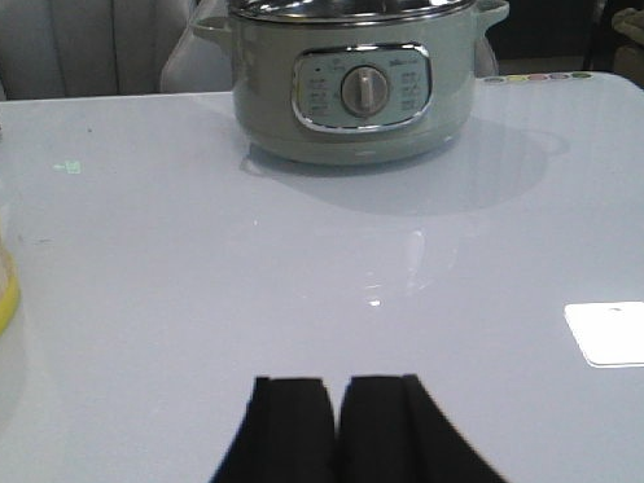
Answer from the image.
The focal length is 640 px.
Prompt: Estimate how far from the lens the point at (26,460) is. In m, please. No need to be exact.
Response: 0.32

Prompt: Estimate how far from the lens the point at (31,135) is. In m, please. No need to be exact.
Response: 0.74

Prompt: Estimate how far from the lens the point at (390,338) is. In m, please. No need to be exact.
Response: 0.39

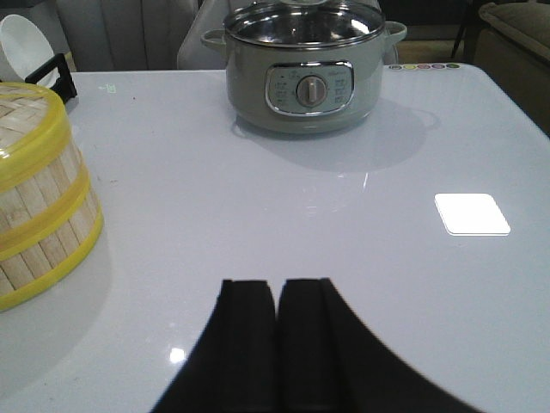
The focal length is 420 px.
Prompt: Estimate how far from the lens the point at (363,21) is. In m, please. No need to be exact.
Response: 0.61

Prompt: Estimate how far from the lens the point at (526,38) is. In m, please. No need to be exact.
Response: 1.31

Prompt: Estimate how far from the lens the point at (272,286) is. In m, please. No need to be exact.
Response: 0.41

